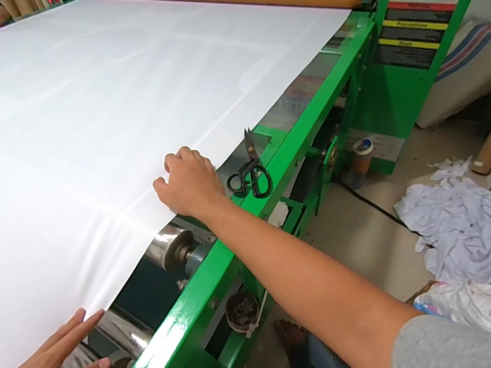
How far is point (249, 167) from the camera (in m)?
0.534
